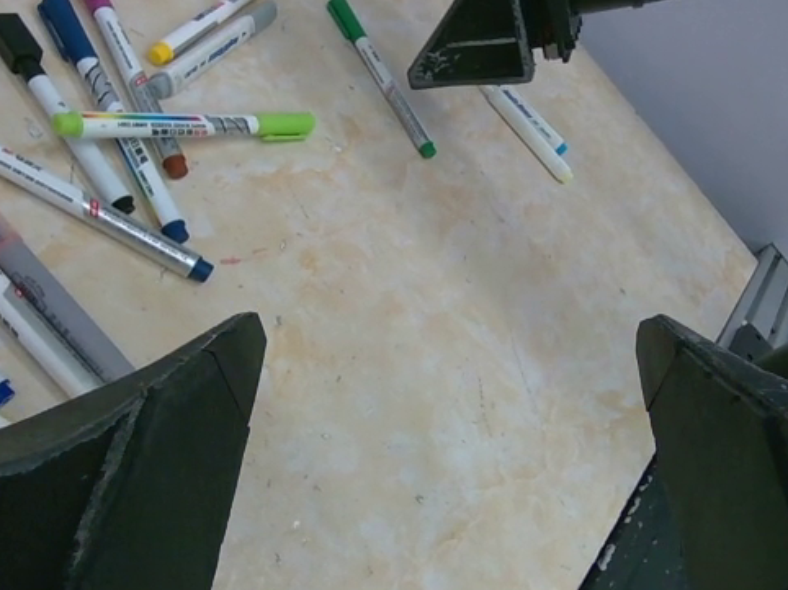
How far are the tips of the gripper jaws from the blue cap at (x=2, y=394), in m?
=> 0.156
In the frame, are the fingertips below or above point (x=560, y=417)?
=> above
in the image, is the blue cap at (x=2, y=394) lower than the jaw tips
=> yes
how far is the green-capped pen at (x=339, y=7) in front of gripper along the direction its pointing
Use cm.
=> 33.8
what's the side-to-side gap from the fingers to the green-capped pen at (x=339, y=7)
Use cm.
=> 8.1 left
